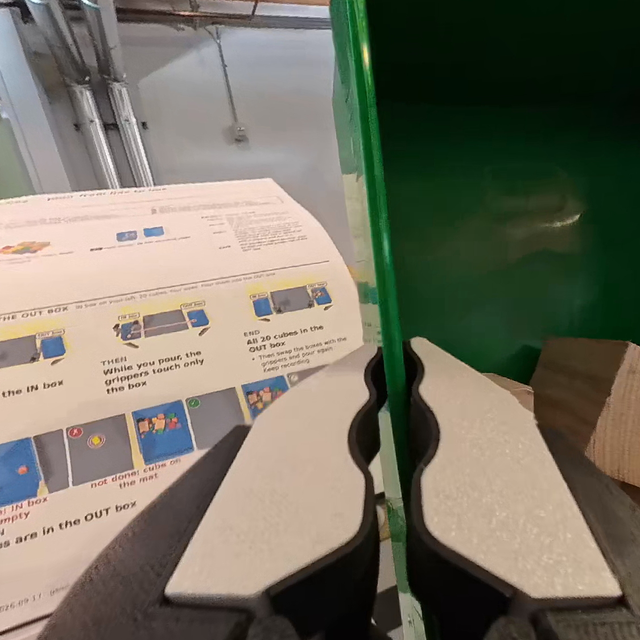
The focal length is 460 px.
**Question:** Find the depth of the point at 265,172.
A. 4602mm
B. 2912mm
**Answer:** A. 4602mm

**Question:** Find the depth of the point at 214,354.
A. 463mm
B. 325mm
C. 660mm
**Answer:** B. 325mm

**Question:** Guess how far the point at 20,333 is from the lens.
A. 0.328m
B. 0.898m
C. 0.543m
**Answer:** A. 0.328m

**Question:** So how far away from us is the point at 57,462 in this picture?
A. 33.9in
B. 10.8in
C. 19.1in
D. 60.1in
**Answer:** B. 10.8in

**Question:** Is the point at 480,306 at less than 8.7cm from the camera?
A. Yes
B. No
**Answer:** B. No

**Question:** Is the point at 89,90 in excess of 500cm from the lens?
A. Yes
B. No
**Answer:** B. No

